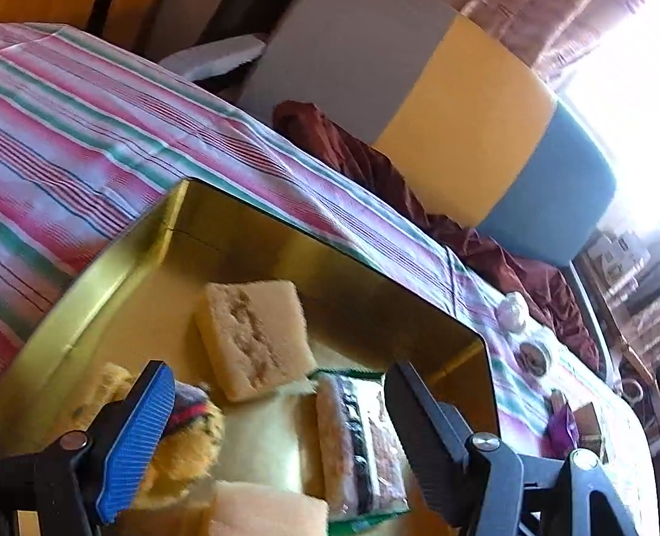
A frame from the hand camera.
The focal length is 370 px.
Please compare the spot at x=221, y=69 and the spot at x=513, y=49 and say which is nearer to the camera.
Answer: The spot at x=221, y=69 is nearer the lens.
Please compare the spot at x=495, y=374 and the spot at x=575, y=277 and say which is nearer to the camera.
Answer: The spot at x=495, y=374 is nearer the lens.
Please compare the spot at x=491, y=121 and the spot at x=95, y=373 and say which is nearer to the camera.
Answer: The spot at x=95, y=373 is nearer the lens.
What's the camera depth reading for the spot at x=317, y=256 (cm)?
Answer: About 27.6 cm.
